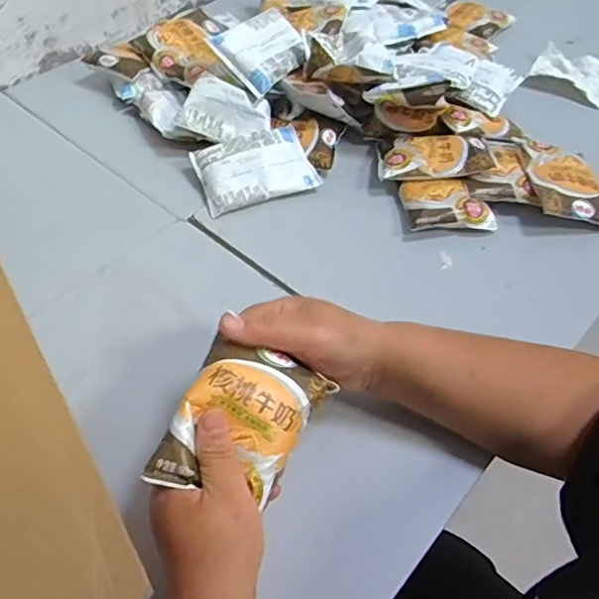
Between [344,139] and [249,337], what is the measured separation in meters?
0.398

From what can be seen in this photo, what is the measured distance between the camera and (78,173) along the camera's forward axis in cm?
67.3

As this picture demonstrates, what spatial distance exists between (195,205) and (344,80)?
23.2 cm

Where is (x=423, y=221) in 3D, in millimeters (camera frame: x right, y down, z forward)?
(134, -84, 595)

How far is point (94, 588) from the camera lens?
27.8 centimetres

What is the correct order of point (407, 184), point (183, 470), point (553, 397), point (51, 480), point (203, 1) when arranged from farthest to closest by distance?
point (203, 1) > point (407, 184) > point (553, 397) > point (183, 470) > point (51, 480)

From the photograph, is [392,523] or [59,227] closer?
[392,523]

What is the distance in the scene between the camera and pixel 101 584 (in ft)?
0.916

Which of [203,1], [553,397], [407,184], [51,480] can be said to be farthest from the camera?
[203,1]

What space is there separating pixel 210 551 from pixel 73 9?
795 mm

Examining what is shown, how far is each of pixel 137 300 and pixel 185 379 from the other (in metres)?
0.096

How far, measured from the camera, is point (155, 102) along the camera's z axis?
721 mm

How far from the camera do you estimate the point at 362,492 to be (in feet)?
1.426

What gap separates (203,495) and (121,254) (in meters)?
0.324

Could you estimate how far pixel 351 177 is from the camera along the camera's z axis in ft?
2.185

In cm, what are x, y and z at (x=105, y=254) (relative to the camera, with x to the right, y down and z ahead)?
(-20.3, -4.7, 57.9)

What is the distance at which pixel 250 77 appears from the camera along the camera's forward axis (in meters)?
0.659

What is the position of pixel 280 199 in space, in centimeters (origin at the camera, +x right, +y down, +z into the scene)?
(-2.2, -11.3, 62.9)

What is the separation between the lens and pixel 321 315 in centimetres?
40.2

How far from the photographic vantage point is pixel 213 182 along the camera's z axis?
637 mm

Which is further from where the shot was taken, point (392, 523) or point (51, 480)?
point (392, 523)

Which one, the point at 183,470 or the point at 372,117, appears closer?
the point at 183,470

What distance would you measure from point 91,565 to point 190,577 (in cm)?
6.2
